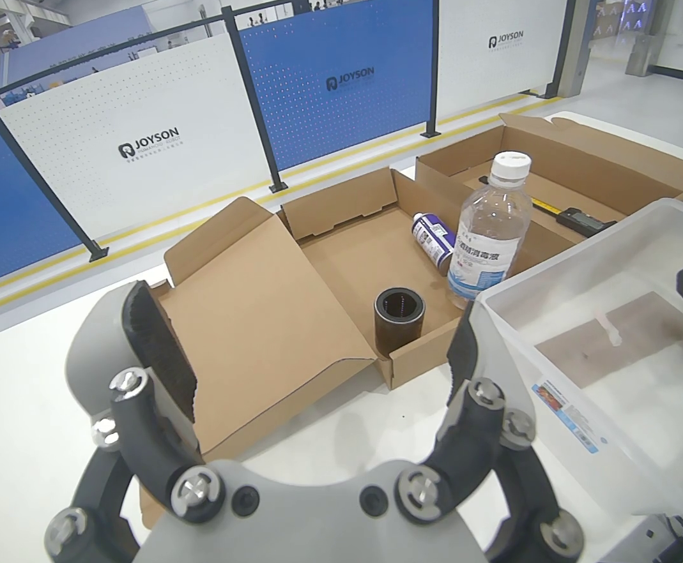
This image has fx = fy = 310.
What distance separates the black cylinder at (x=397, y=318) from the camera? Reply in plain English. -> 0.31m, roughly.
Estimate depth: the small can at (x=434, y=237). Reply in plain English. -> 0.43m or so.
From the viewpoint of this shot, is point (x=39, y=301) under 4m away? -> Yes
